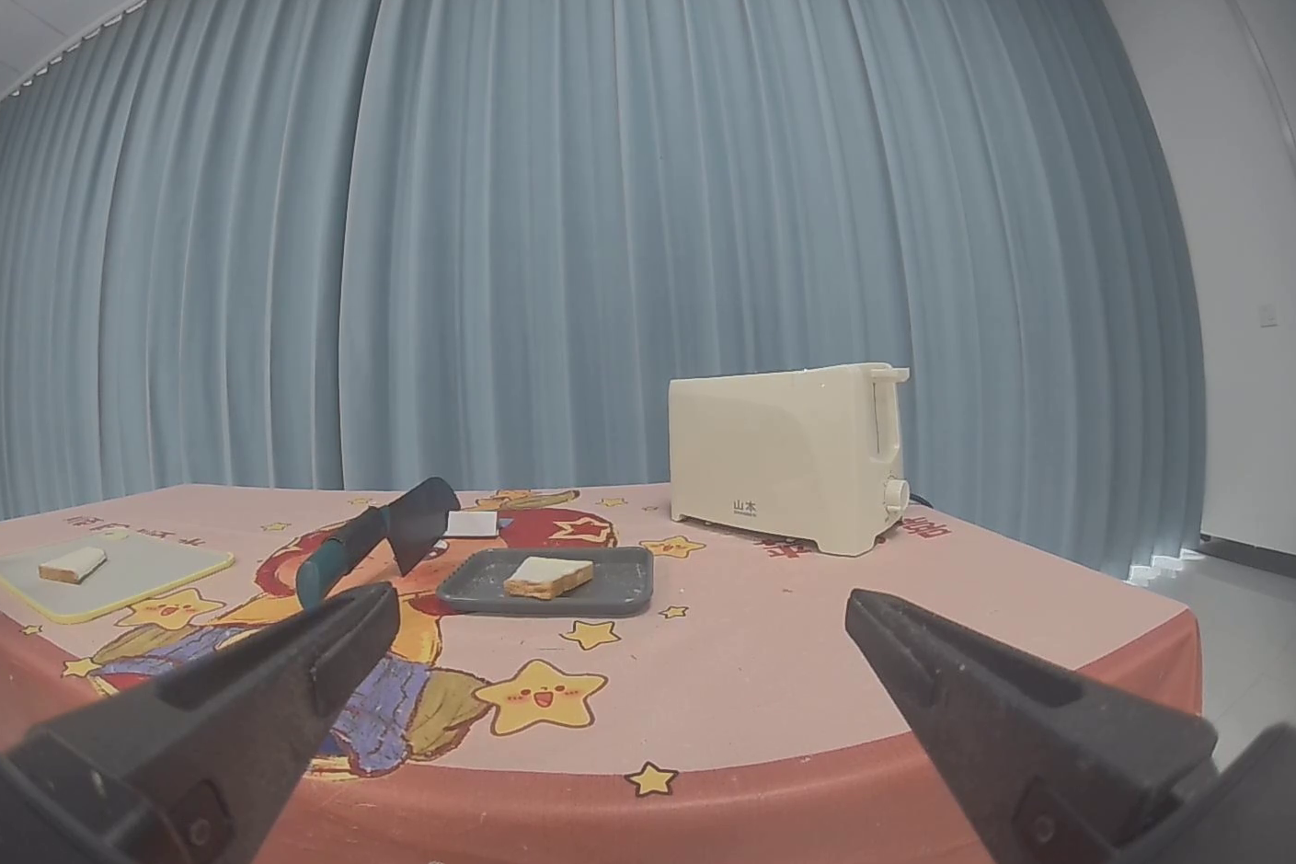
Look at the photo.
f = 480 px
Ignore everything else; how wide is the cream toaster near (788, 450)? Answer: 14.8 centimetres
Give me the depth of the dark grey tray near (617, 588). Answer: 34.0 centimetres
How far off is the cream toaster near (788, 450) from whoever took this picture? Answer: 40.6 centimetres
